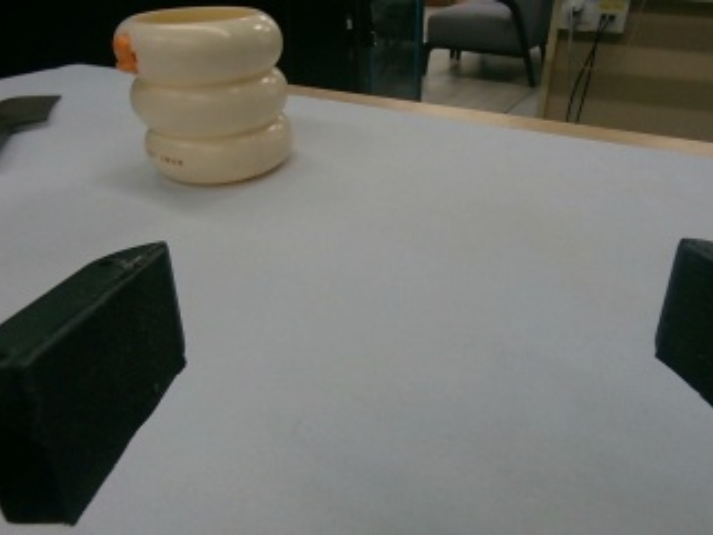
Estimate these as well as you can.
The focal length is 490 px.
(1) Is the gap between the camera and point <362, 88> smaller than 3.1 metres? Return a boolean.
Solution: True
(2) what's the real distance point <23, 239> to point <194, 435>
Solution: They're about 193 millimetres apart.
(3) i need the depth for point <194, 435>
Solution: That's 169 millimetres.
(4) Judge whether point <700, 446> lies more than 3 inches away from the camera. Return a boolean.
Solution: True
